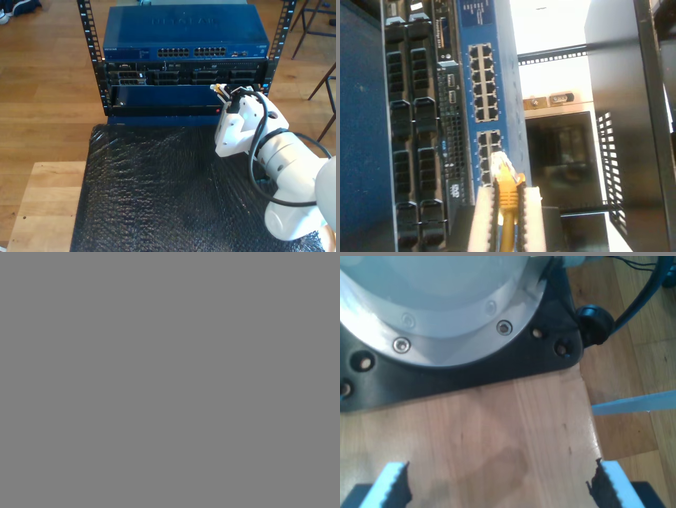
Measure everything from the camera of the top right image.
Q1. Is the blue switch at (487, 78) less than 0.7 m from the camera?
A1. Yep

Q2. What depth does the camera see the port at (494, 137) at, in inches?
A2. Approximately 13.9 in.

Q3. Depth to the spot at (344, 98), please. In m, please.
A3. It's 0.501 m away.

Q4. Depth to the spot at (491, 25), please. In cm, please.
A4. About 36.2 cm.

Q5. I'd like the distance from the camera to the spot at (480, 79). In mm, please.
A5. I'd say 360 mm.

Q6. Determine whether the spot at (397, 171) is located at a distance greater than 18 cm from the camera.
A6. Yep

